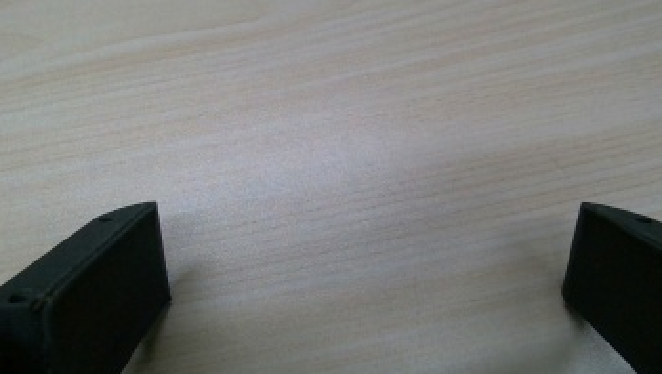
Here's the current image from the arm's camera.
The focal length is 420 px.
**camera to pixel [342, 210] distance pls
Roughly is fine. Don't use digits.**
four inches

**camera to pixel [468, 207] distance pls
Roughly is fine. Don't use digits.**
five inches

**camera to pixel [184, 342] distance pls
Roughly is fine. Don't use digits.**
four inches

